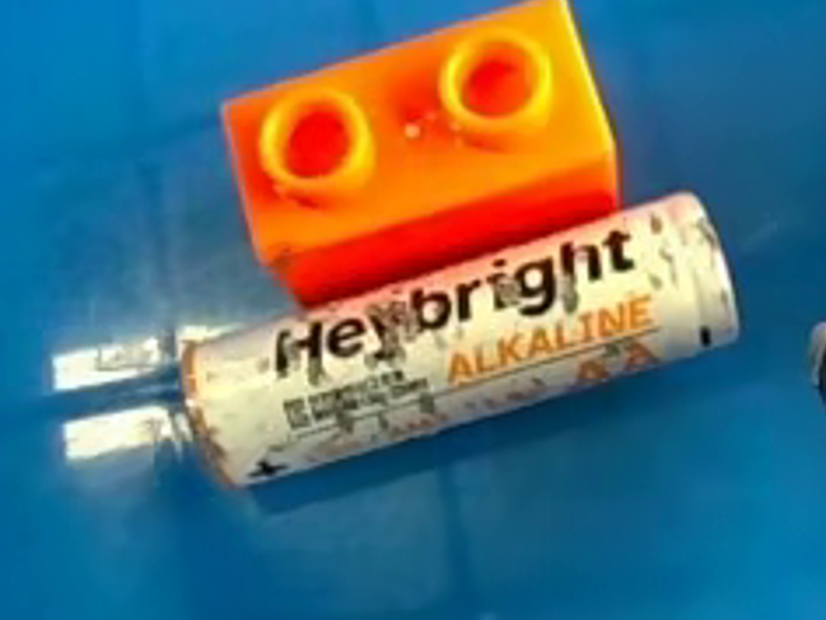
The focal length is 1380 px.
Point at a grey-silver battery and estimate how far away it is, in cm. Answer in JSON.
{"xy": [463, 341], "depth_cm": 11.6}
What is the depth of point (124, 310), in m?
0.13
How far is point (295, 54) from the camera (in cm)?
13.7
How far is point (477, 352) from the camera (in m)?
0.12
